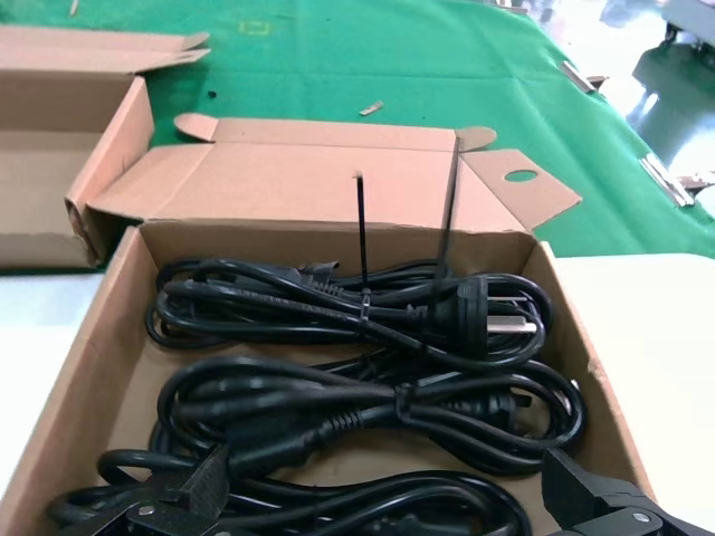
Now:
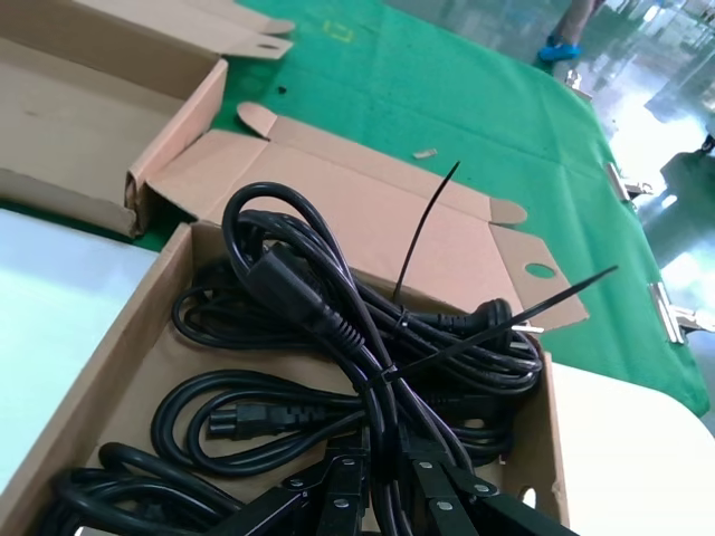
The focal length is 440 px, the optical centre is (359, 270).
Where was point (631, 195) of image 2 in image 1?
[596, 85]
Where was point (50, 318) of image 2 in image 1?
[30, 364]
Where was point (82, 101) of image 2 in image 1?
[17, 162]
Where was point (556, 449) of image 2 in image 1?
[580, 327]
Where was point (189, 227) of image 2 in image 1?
[137, 229]
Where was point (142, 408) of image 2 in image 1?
[143, 421]
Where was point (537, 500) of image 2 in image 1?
[580, 386]
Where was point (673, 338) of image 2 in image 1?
[681, 202]
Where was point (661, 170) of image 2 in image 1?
[633, 73]
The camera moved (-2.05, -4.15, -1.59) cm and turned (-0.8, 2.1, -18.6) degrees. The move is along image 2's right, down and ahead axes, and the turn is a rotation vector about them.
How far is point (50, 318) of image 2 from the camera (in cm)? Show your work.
Same point in image 1: (30, 364)
Lens distortion: small
With the camera's turn undone = (30, 364) rotated by (0.8, -2.1, 18.6) degrees = (-8, 245)
Parallax in y = 245 − 318 = -73 px
Pixels from centre = 245 − 270 = -25 px
Depth = (focal length × move down − pixels from centre × move ahead) / parallax = (440 × (-4.15) − (-25) × (-1.59)) / (-73) = (-1826 − 39.75) / (-73) = -1865.75 / (-73) = 25.6 cm
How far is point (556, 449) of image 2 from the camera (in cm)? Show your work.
Same point in image 1: (580, 327)
Lens distortion: small
With the camera's turn undone = (580, 327) rotated by (0.8, -2.1, 18.6) degrees = (532, 384)
Parallax in y = 384 − 449 = -65 px
Pixels from centre = 384 − 270 = 114 px
Depth = (focal length × move down − pixels from centre × move ahead) / parallax = (440 × (-4.15) − 114 × (-1.59)) / (-65) = (-1826 − (-181.26)) / (-65) = -1644.74 / (-65) = 25.3 cm
